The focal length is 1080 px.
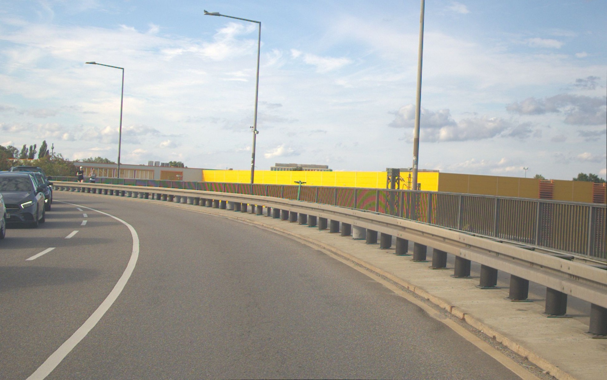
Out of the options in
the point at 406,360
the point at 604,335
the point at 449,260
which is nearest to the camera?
the point at 406,360

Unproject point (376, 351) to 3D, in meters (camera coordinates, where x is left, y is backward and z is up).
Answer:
(-0.64, -9.35, -1.41)

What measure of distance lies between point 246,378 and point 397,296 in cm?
557

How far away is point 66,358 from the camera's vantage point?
8729 millimetres

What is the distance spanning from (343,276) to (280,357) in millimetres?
7055

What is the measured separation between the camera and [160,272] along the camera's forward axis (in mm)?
16242

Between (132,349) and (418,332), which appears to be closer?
(132,349)

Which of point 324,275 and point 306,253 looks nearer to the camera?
point 324,275

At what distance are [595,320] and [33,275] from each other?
8.37 meters

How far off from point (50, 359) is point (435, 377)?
3058 mm

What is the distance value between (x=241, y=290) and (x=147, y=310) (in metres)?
2.16

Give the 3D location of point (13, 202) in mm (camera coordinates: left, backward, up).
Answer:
(6261, -23577, -358)

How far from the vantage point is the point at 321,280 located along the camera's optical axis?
15.4 metres

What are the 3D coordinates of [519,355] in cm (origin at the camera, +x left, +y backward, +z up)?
(-183, -911, -141)

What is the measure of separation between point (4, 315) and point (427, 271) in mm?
6748

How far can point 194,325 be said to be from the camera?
35.3 feet

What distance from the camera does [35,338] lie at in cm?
981

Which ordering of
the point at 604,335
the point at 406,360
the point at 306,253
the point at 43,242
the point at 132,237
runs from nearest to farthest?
1. the point at 406,360
2. the point at 604,335
3. the point at 306,253
4. the point at 43,242
5. the point at 132,237

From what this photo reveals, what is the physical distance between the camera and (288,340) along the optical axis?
9920 millimetres

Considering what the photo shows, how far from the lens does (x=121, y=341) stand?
968 centimetres

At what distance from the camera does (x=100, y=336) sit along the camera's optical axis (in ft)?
32.5

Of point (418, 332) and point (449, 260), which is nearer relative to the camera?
point (418, 332)

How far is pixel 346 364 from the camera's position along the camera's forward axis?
868 cm
